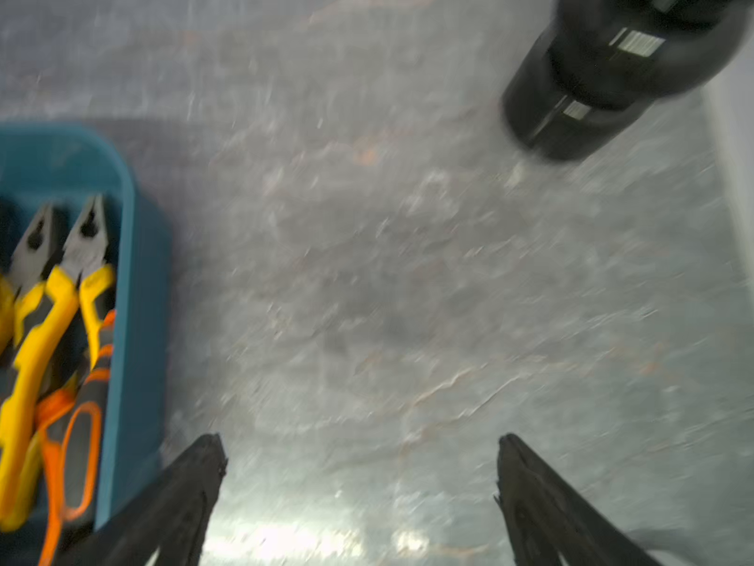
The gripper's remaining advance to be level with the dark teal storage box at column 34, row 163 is 15 centimeters.
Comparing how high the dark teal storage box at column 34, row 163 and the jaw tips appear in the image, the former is higher.
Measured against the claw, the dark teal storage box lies left.
